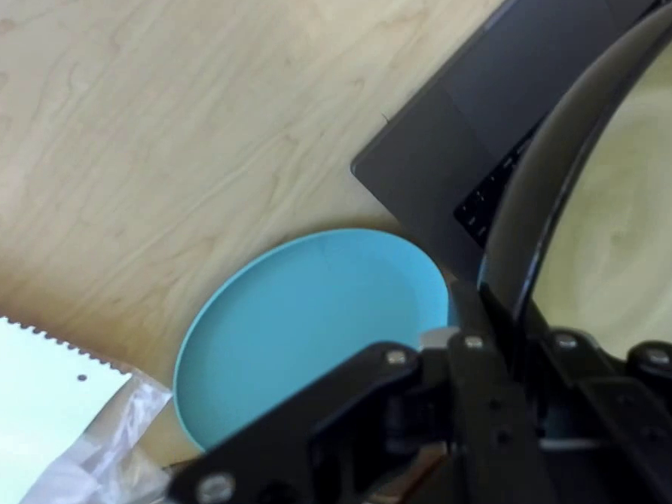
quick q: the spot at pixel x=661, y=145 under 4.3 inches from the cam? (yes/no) no
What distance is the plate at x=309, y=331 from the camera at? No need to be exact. 20 inches
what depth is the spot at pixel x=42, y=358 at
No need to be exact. 15 inches
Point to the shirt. no shirt visible
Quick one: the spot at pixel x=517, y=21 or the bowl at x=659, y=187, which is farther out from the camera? the spot at pixel x=517, y=21
